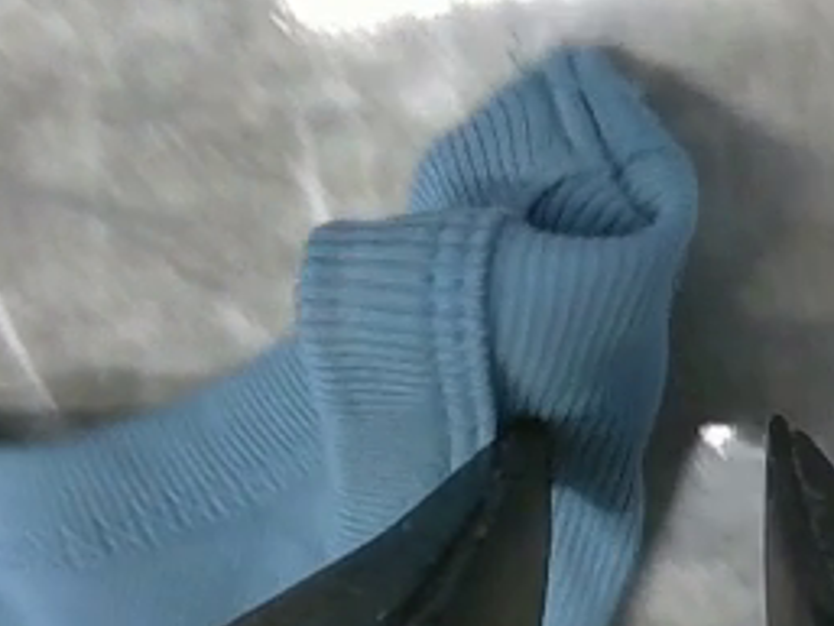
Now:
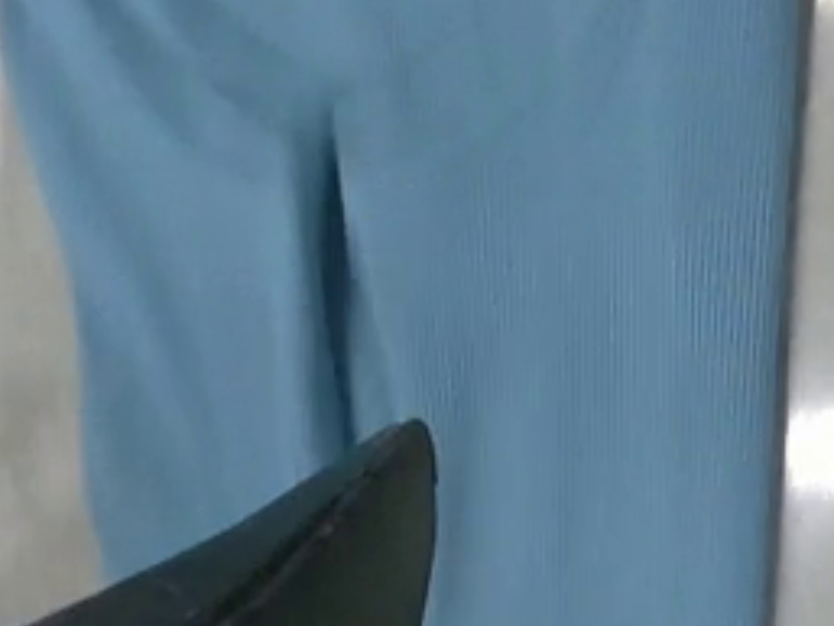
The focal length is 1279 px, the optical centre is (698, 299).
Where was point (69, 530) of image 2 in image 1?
out of view
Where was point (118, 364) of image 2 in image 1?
out of view
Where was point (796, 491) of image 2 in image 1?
out of view
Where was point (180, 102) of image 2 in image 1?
out of view
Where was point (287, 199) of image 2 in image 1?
out of view
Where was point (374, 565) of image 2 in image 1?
on the gripper
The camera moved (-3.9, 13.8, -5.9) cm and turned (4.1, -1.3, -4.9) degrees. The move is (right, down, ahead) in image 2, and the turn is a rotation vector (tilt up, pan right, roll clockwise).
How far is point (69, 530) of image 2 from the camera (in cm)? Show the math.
Same point in image 1: out of view, so can't triangulate
Depth ≈ 34.9 cm
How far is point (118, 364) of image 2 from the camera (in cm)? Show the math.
Same point in image 1: out of view, so can't triangulate
Depth ≈ 32.8 cm
